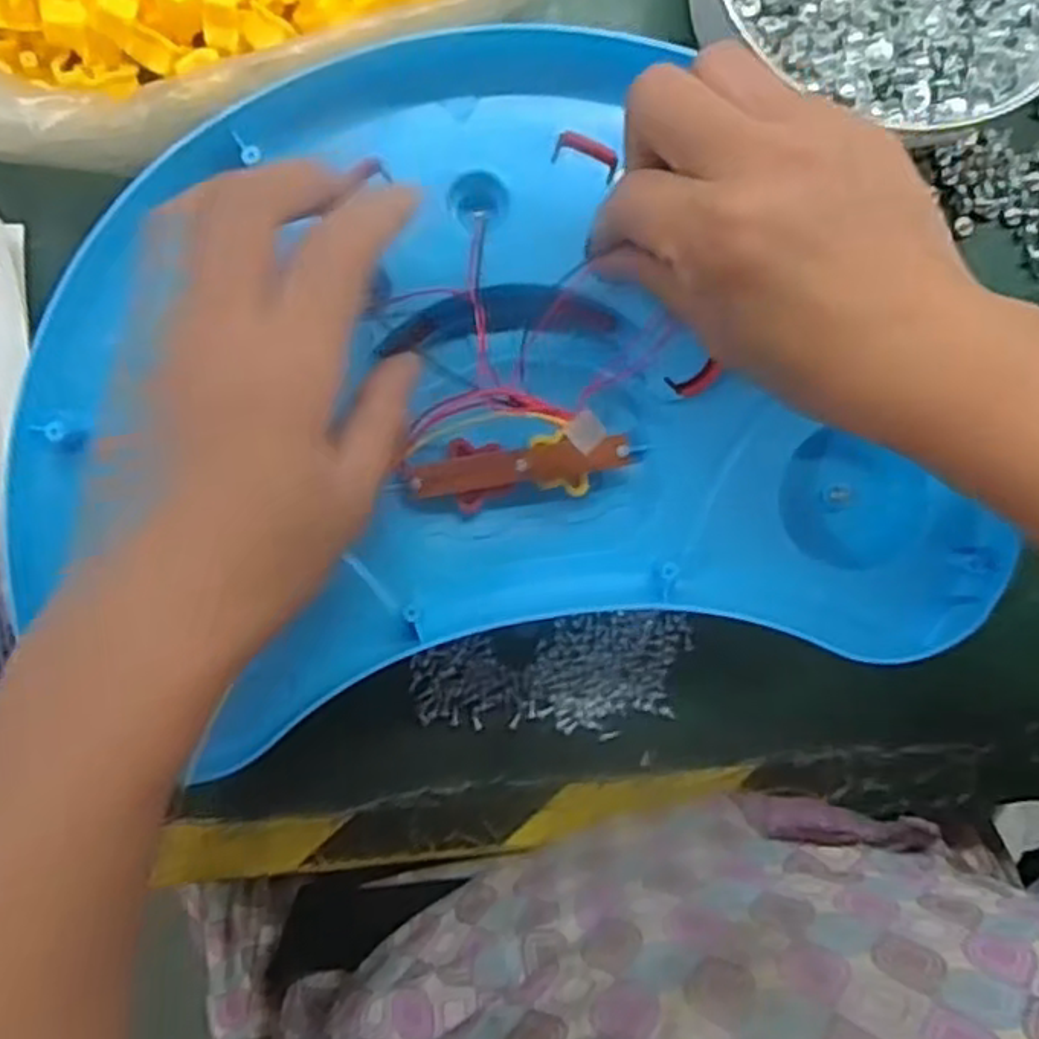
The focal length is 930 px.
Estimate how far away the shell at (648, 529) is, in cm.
32.3
